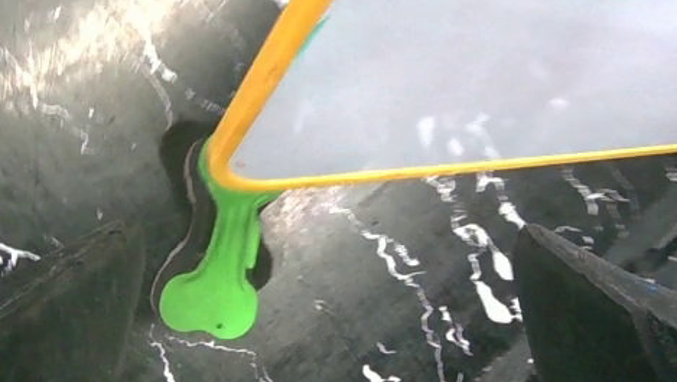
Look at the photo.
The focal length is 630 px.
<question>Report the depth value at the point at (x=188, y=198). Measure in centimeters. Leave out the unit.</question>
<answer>24.0</answer>
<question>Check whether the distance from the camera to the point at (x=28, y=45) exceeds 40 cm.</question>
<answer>No.</answer>
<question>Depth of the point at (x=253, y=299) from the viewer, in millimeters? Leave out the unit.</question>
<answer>231</answer>
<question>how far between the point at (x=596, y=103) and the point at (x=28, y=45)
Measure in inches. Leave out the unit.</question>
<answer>8.0</answer>
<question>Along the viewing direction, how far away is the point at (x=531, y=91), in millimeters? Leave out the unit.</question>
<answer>195</answer>
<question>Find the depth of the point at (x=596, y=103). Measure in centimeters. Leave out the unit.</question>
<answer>21.9</answer>
